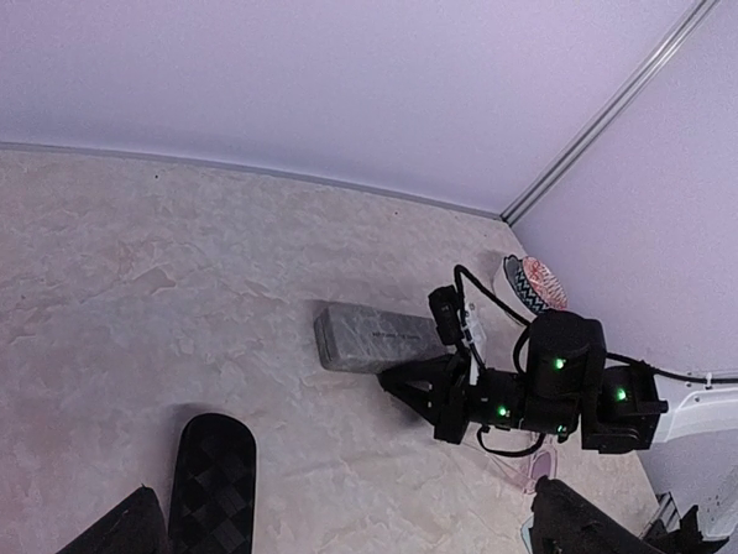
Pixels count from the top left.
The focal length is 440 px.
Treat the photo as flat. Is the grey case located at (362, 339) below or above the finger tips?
Above

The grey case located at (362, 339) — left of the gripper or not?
No

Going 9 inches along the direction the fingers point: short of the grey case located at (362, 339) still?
Yes

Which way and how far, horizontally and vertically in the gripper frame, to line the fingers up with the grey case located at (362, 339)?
0.8 inches to the right, 6.2 inches down

